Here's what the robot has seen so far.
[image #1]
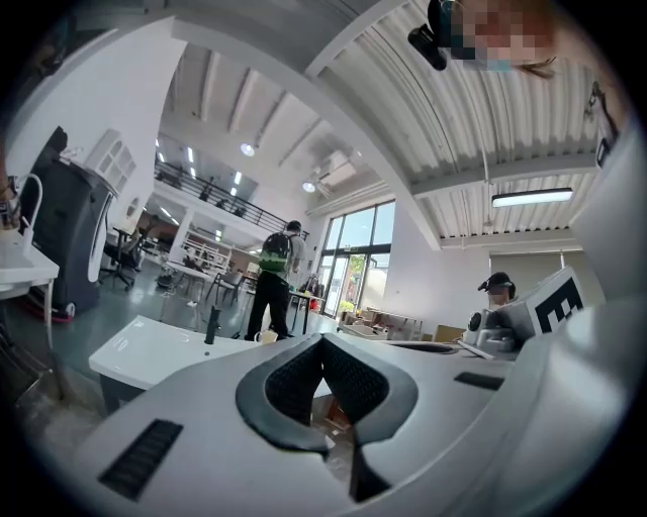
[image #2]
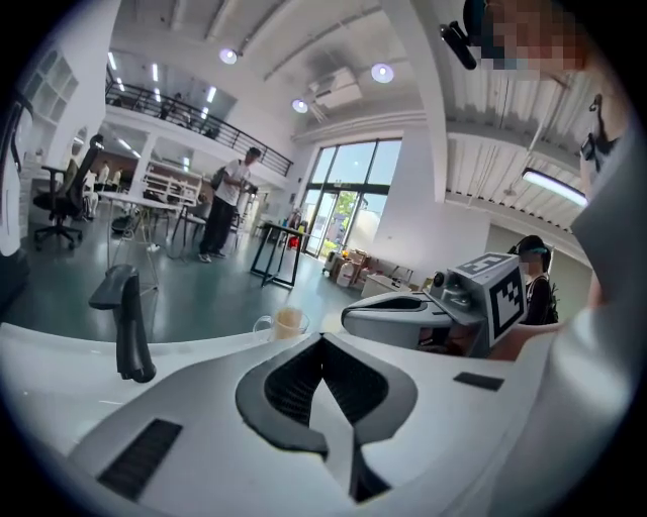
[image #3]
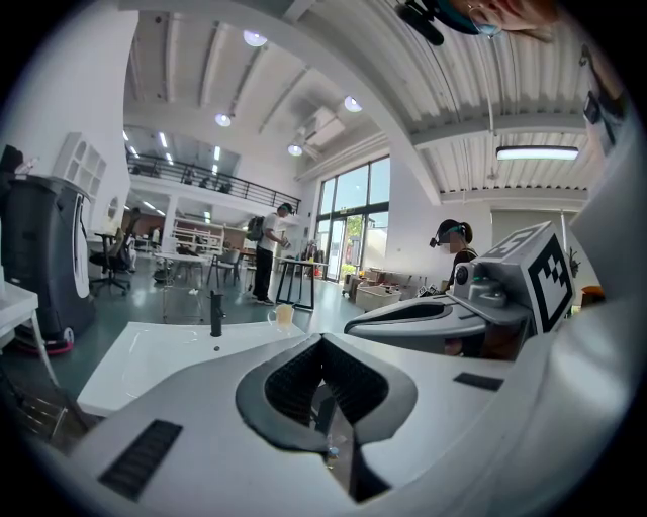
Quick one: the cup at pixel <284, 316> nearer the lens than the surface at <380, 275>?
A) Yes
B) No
A
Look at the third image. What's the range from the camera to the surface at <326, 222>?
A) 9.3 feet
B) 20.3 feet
B
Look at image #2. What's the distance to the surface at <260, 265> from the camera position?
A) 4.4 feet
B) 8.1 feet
B
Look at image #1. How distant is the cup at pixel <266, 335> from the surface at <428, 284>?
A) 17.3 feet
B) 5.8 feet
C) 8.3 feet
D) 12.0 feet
D
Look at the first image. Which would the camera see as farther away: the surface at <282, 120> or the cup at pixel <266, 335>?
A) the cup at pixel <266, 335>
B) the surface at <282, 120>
B
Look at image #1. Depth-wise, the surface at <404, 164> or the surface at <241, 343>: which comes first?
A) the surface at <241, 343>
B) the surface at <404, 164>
A
